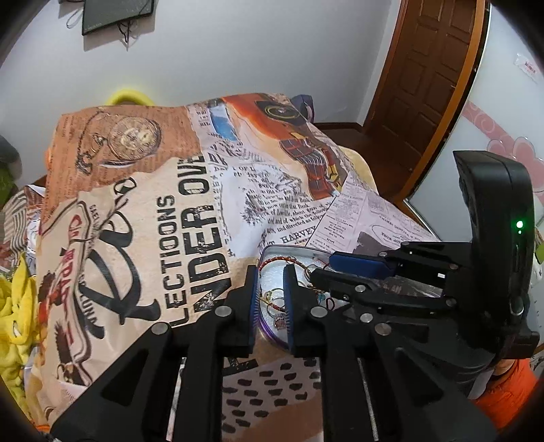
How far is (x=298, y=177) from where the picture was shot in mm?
324

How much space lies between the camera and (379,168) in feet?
5.155

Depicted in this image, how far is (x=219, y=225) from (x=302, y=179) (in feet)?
0.515

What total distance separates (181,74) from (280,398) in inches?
53.96

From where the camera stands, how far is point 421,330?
0.249 feet

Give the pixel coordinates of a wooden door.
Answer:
(428,78)

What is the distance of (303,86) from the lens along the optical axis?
1369 millimetres

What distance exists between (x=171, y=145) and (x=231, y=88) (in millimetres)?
1016

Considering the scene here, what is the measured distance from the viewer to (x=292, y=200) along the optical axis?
0.955 ft

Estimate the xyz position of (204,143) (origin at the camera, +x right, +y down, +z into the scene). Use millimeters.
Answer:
(-155, -172, 435)

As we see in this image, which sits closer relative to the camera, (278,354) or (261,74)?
(278,354)

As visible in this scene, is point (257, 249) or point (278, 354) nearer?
point (278, 354)

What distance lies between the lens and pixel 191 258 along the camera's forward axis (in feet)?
0.671

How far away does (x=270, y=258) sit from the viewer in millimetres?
194

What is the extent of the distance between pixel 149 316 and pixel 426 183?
4.396 ft

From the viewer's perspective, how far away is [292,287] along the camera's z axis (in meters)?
0.097

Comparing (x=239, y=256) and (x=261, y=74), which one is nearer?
(x=239, y=256)

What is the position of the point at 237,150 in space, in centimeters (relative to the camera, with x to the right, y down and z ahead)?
(-7.6, -14.9, 43.4)
